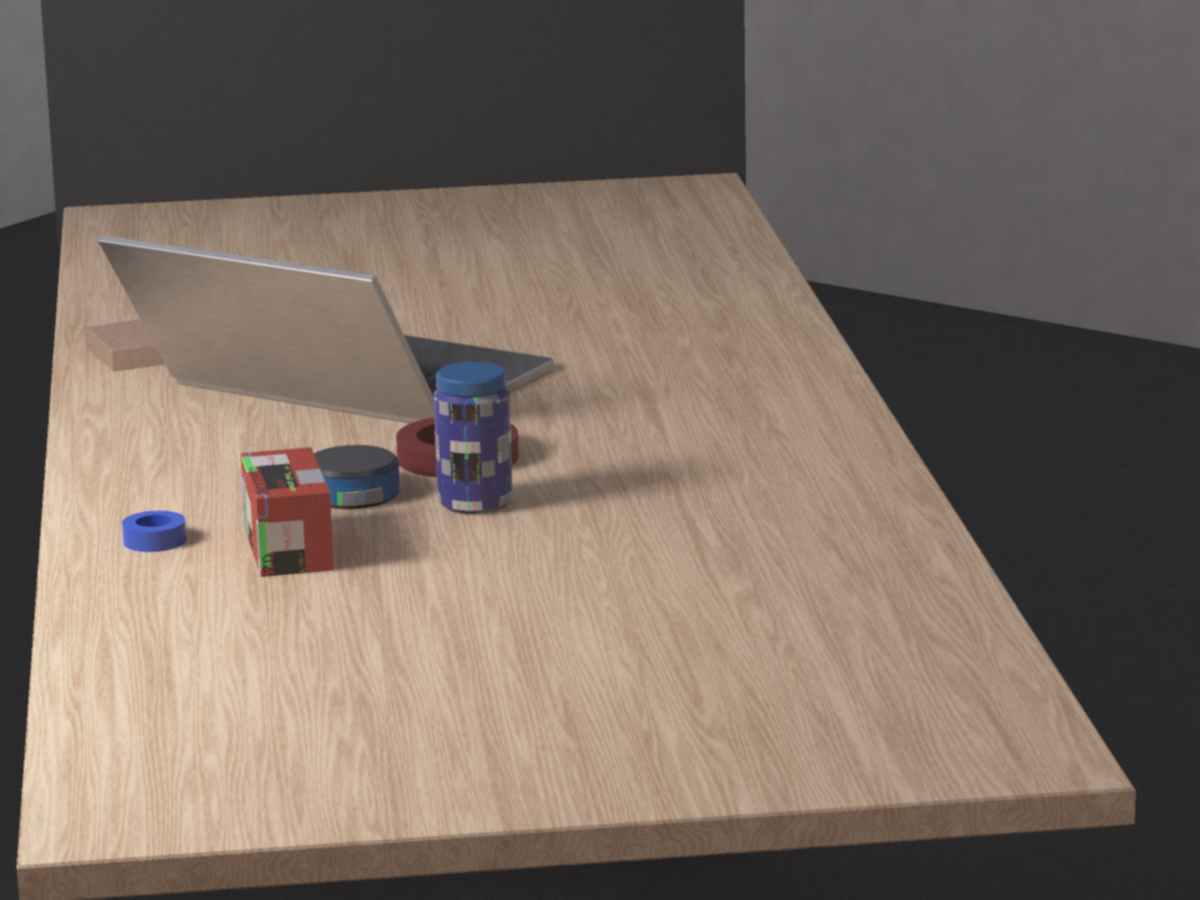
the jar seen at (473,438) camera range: 3.20 m
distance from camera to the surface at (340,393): 3.50 m
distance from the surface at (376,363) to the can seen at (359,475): 0.22 m
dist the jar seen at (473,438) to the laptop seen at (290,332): 0.33 m
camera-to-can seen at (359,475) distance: 3.24 m
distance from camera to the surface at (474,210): 4.23 m
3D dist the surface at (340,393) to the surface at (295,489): 0.42 m
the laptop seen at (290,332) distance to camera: 3.45 m
